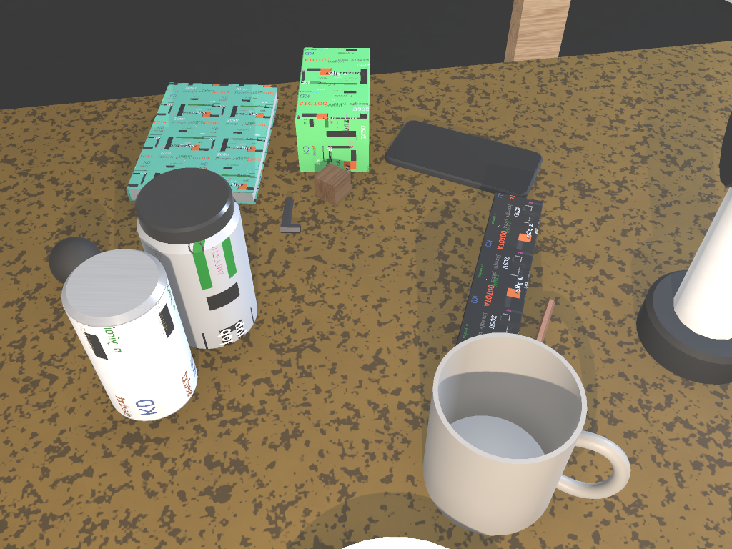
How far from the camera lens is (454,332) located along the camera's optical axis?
0.58 m

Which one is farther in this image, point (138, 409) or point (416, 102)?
point (416, 102)

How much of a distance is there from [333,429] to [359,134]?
29.5 cm

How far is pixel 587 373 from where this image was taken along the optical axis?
553mm

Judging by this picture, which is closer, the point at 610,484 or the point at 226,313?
the point at 610,484

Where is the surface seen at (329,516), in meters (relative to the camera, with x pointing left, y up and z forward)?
(0.024, -0.163, 0.477)

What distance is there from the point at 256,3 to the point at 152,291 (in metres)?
2.60

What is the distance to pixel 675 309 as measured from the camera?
1.801ft

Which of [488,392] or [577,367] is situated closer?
[488,392]

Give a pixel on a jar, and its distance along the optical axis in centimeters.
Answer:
(199, 253), 48.3 centimeters

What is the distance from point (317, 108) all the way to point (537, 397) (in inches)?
13.81

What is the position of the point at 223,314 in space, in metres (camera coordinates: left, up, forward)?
(0.108, -0.030, 0.537)

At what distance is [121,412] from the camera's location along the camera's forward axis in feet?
1.71

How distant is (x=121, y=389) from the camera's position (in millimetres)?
490

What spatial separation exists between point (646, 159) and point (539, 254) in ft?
0.62

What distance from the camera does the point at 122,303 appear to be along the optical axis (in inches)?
17.44

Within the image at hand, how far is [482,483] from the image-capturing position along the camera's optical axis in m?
0.42

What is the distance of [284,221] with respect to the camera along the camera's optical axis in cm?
65.7
